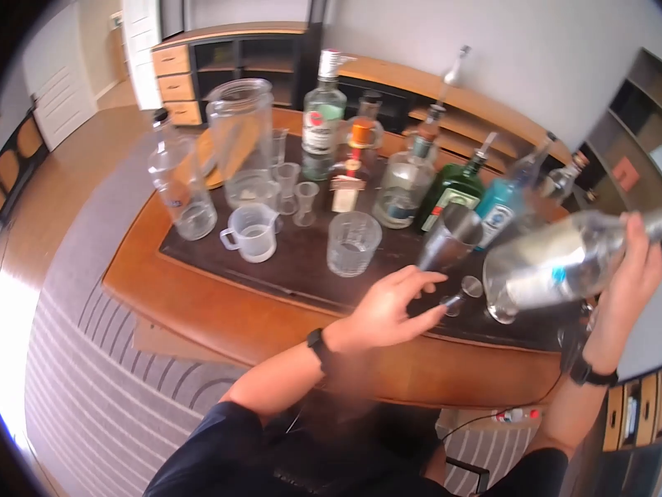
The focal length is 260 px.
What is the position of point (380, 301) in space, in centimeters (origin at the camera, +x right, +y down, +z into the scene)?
(5.9, 6.3, 29.4)

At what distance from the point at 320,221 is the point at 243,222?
15.9 cm

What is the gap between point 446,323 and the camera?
0.41m

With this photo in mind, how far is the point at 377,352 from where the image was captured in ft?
1.35

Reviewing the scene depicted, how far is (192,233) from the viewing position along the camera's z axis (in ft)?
1.54

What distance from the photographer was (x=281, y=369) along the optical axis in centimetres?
31.1

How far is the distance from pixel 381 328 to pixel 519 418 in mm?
866

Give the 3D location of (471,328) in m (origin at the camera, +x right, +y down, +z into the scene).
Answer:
(0.262, 0.152, 0.411)

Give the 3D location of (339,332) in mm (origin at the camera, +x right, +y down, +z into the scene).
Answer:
(10, 106, 311)

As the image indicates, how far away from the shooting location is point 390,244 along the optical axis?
1.715ft

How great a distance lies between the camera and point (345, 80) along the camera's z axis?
3.729ft

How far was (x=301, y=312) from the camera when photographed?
0.42 metres

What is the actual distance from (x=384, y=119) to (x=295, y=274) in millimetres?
1213

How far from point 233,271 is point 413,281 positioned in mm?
321

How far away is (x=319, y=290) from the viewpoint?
0.45m

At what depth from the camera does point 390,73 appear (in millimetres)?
1219
